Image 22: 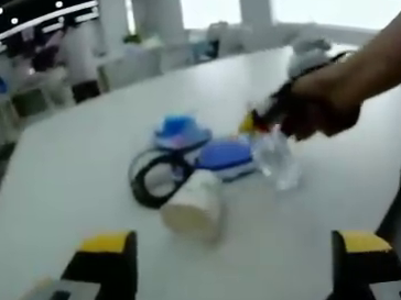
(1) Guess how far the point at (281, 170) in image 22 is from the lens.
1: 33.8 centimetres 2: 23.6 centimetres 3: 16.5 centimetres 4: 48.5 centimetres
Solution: 1
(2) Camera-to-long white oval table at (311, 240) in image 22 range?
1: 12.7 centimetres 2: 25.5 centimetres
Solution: 2
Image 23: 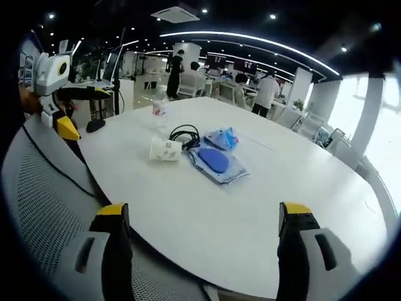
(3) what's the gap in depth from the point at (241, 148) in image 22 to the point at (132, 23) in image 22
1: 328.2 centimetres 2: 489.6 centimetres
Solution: 2
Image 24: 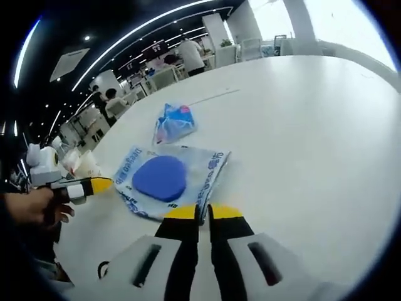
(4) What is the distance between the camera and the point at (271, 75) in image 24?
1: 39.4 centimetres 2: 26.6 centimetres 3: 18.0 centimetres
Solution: 1
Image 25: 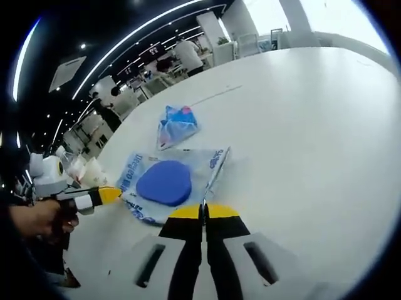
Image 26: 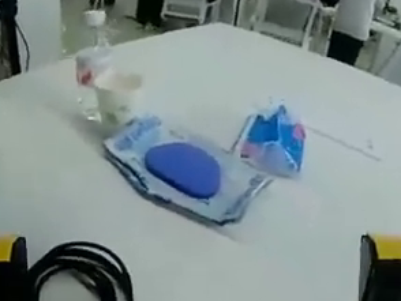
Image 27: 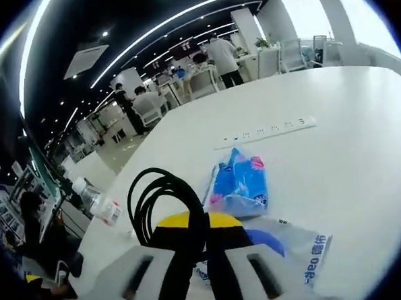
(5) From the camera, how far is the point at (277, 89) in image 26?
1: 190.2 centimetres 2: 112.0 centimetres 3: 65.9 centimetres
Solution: 3
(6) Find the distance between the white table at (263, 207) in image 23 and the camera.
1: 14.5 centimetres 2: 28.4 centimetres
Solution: 2
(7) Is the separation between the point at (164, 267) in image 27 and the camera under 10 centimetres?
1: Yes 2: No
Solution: 1
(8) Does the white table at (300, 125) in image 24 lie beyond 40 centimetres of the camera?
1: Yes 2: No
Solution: 2
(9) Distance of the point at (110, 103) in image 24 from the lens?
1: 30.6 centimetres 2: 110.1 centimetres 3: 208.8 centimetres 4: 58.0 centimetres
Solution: 3
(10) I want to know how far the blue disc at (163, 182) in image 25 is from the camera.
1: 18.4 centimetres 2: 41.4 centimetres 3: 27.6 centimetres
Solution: 1
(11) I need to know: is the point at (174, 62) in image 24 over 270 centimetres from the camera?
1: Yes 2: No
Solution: 2
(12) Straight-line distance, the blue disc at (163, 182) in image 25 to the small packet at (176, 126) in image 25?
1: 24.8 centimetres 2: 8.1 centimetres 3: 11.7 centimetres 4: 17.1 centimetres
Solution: 3
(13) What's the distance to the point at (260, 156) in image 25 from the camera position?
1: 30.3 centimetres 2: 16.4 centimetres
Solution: 2
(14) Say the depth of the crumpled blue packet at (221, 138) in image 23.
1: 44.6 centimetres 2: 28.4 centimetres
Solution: 1
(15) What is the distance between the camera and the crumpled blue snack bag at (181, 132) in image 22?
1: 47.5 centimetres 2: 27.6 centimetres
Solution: 1
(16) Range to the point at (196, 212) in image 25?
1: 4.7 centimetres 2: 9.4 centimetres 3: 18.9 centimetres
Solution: 2
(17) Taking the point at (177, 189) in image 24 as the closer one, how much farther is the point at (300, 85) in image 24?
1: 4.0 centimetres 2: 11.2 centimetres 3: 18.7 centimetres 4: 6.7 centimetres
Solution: 2
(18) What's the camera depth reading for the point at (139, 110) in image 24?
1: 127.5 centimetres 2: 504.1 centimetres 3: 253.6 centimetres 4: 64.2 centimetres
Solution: 4
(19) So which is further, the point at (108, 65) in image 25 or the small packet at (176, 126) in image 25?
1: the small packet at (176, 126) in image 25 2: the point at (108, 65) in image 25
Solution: 2
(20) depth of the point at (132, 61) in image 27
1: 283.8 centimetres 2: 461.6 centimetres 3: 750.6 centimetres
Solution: 2
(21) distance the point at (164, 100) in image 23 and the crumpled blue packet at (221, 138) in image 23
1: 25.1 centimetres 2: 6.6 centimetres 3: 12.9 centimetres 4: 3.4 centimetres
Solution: 1
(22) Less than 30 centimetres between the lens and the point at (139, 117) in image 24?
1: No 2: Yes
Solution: 1
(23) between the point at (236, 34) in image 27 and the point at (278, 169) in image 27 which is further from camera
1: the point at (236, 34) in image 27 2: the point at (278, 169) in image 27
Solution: 1
